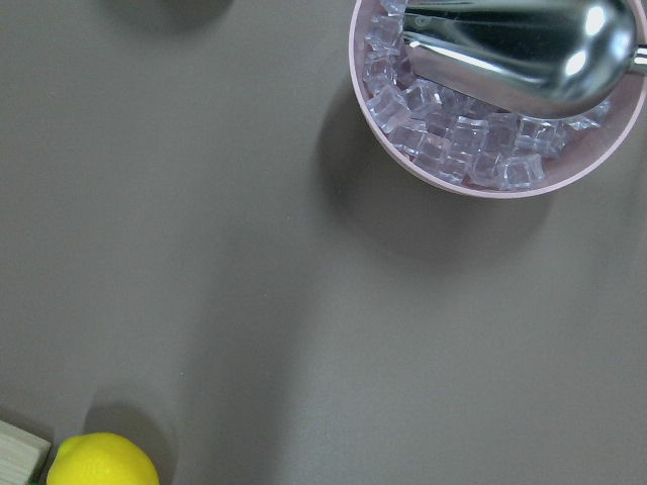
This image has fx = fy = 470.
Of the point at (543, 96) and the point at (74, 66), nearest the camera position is the point at (543, 96).
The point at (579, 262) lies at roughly 15.6 in from the camera.
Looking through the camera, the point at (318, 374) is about 15.5 in away.
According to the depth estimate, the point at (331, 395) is 15.4 in from the camera.
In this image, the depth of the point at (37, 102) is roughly 16.1 in.
